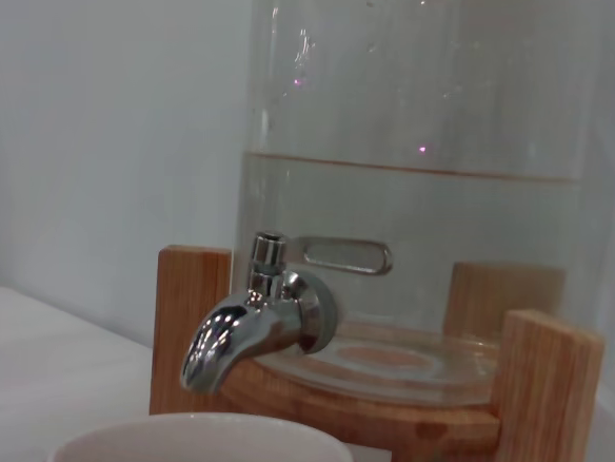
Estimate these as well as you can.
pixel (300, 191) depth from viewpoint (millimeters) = 253
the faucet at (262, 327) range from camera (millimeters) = 226
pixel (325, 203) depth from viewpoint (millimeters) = 248
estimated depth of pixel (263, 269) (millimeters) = 229
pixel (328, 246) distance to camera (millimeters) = 213
